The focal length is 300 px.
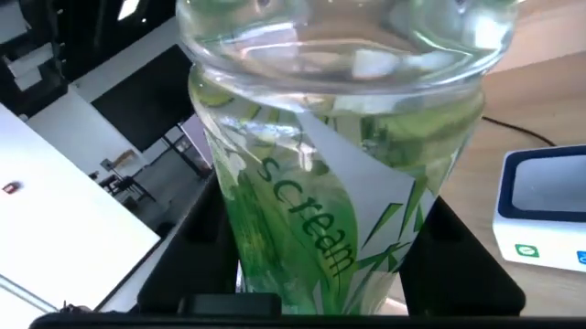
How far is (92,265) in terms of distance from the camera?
2826 mm

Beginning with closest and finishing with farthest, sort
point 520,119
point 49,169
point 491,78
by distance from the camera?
point 520,119 < point 491,78 < point 49,169

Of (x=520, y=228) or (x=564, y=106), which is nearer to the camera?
(x=520, y=228)

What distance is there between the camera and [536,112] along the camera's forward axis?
0.455 metres

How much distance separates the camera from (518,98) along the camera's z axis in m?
0.500

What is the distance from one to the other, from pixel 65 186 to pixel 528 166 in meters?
3.612

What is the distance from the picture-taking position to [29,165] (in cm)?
279.8

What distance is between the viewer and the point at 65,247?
2.886m

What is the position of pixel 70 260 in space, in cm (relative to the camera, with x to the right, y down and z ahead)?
(-211.7, 92.4, 284.6)

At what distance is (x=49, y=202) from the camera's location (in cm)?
286.8

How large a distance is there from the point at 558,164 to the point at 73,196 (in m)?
3.619

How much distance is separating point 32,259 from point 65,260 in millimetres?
249

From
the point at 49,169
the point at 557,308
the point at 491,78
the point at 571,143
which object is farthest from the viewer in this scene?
the point at 49,169

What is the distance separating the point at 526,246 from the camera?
0.280 metres

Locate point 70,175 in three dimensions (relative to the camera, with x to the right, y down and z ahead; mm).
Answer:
(-2184, 102, 2925)

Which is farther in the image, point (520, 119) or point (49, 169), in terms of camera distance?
point (49, 169)

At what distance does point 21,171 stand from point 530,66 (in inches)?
146.14

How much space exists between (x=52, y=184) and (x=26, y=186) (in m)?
0.195

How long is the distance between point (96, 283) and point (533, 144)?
11.361 feet

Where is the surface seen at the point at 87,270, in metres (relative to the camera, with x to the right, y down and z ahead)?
(-1.936, 1.000, 2.814)

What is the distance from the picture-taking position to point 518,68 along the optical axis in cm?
55.3

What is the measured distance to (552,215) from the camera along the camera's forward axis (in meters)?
0.269
